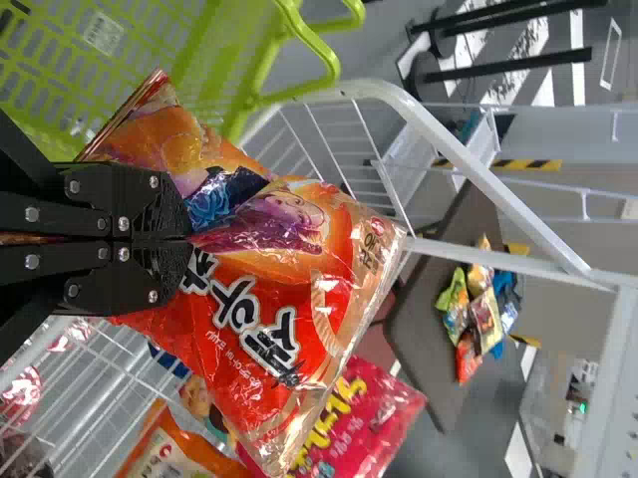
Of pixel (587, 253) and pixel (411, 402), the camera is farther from pixel (587, 253).
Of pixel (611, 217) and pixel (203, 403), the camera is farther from pixel (611, 217).
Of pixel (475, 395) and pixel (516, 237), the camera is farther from pixel (475, 395).
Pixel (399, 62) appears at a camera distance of 220 centimeters.
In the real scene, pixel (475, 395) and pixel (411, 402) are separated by 405 centimeters, point to point.
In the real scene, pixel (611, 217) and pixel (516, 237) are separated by 37 centimeters, point to point.
